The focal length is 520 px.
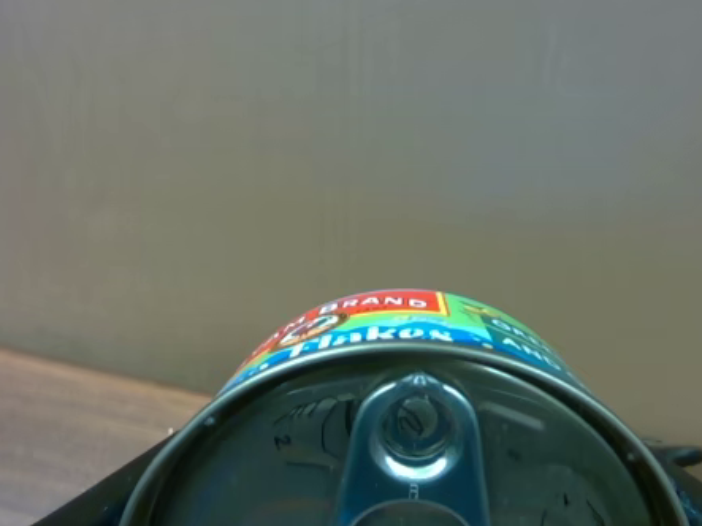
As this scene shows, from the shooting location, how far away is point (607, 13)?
18.1cm

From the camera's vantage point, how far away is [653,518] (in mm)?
63

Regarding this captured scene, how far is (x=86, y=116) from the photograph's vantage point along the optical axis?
0.285m

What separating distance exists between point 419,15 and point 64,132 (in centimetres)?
20.5

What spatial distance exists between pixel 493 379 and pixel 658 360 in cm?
22.3

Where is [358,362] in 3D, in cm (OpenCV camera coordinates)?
(0.1, 1.2, 6.5)

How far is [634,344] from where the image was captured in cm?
24.0

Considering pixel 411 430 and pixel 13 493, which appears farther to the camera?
pixel 13 493

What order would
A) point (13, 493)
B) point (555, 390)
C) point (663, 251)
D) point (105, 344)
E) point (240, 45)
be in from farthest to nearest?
point (105, 344) > point (13, 493) > point (240, 45) > point (663, 251) > point (555, 390)

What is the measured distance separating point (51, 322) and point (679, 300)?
39.4 cm

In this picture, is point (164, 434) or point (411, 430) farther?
point (164, 434)

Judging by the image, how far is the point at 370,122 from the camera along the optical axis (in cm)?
23.3

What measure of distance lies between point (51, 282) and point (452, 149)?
28.3 centimetres

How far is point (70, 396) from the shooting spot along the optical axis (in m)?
0.353

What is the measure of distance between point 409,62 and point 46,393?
12.31 inches

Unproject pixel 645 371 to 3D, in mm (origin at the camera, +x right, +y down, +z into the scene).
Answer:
(149, 55, 244)

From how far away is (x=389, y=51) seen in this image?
0.706 ft

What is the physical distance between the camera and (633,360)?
0.244 metres

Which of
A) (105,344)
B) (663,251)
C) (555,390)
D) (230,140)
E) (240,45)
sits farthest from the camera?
(105,344)

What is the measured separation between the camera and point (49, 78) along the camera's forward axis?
0.281m

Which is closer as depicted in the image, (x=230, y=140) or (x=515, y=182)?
(x=515, y=182)

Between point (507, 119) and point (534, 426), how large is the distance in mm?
173

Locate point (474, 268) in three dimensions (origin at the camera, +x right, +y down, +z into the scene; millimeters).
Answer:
(62, 3, 250)
